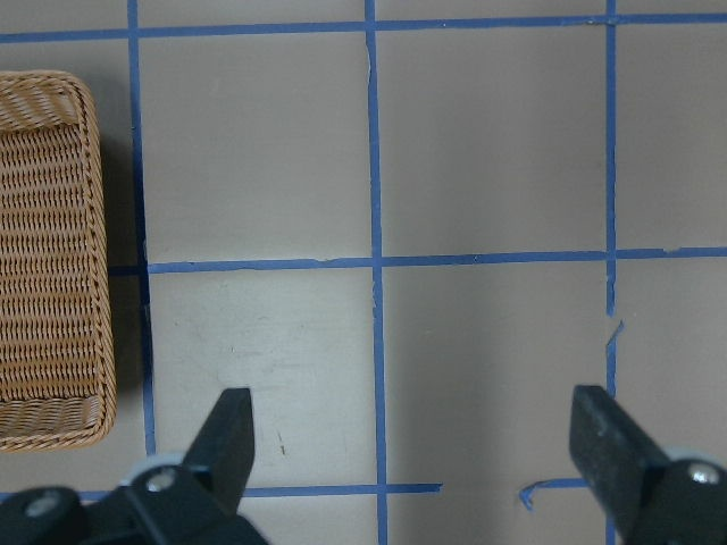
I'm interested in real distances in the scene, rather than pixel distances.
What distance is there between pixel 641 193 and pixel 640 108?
0.09 m

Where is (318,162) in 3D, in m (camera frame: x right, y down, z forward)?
(-0.054, -0.109, 0.536)

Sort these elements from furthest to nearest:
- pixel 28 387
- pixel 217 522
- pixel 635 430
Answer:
pixel 28 387 > pixel 635 430 > pixel 217 522

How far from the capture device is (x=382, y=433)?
547 mm

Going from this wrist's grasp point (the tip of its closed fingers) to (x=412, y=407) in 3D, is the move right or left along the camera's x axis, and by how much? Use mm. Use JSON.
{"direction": "right", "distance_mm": 30}

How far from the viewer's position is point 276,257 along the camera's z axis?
539 mm

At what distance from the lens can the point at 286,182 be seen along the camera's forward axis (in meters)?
0.54

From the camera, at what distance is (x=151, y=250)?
538mm

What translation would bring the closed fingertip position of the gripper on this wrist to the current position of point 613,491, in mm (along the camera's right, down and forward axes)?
(42, 10, -42)

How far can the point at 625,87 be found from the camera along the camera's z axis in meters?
0.53

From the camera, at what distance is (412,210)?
0.54m

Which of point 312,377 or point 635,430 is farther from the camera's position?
point 312,377

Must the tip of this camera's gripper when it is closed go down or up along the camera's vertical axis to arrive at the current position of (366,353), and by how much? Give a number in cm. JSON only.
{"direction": "down", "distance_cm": 4.6}

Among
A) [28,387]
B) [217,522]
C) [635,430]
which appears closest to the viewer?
[217,522]

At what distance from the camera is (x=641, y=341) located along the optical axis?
1.789ft

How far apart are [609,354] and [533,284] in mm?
108

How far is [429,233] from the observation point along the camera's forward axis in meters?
0.54

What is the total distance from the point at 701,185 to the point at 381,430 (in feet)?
1.35

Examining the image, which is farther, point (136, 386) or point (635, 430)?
point (136, 386)

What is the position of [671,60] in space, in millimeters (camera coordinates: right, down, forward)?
(302, -212, 533)

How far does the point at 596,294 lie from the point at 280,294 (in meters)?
0.32

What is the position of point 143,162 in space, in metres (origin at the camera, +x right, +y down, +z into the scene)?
(-0.230, -0.109, 0.535)

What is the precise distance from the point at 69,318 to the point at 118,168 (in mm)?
158

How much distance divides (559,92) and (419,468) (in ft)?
1.34

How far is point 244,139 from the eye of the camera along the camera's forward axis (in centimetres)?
53.4

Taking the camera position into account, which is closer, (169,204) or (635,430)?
(635,430)

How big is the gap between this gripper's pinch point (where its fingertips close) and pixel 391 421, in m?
0.41
